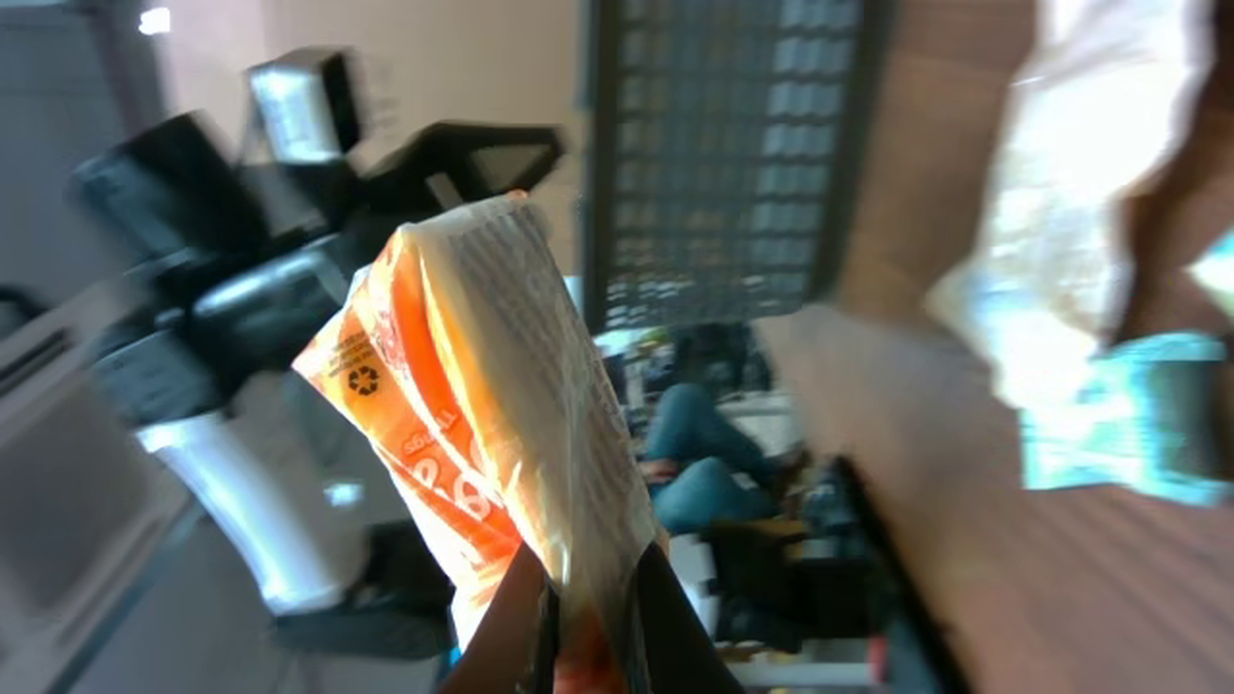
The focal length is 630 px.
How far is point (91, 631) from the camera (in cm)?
318.1
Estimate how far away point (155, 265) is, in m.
0.316
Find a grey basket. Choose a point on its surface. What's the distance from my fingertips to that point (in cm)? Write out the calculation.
Where the fingertips would meet: at (610, 573), depth ≈ 9.5 cm
Grey basket: at (729, 78), depth ≈ 54.4 cm
Forward = object depth - fingertip depth = 54.4 - 9.5 = 44.9 cm
Right of the fingertips ≈ 10.3 cm
Down from the fingertips ≈ -26.7 cm
Distance = √(forward² + right² + down²) = √(44.9² + 10.3² + (-26.7)²) = 53.2 cm
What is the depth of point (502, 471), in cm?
8.1
